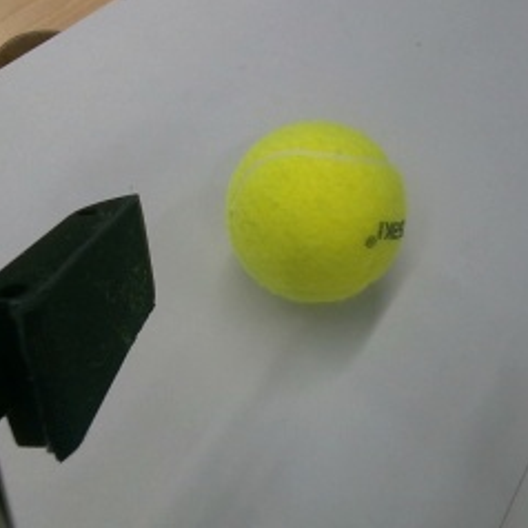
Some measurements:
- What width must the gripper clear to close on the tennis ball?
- 2.4 inches.
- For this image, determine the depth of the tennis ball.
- 5.9 inches.
